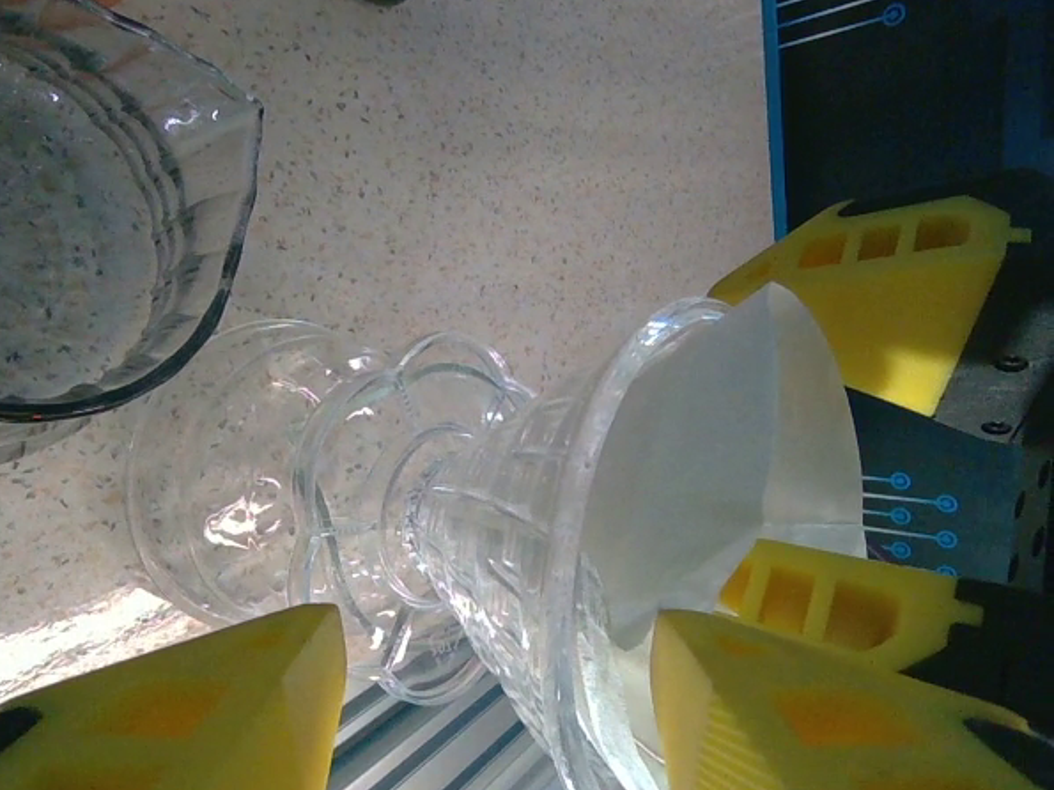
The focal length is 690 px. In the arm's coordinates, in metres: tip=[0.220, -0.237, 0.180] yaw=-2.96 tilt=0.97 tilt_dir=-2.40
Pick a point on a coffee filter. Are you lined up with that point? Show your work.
Coffee filter: at (727, 463)
Spot straight below the gripper: (56, 500)
Offset right in the image ≈ 0.041 m
Offset up in the image ≈ 0.022 m
Image right, in the arm's axes = (cos(yaw), sin(yaw)) = (cos(-2.96), sin(-2.96)) = (-0.984, -0.181)
Image up, in the arm's axes = (-sin(yaw), cos(yaw)) = (0.181, -0.984)
Move = offset right × image right + offset up × image up = 0.041 × (-0.984, -0.181) + 0.022 × (0.181, -0.984) = (-0.036, -0.029) m
New position = tip + move = (0.220, -0.237) + (-0.036, -0.029) = (0.184, -0.266) m
Distance to move = √((-0.036)² + (-0.029)²) = 0.046 m
Lined up (within 0.02 m)? 0.046 ≥ 0.02, so no
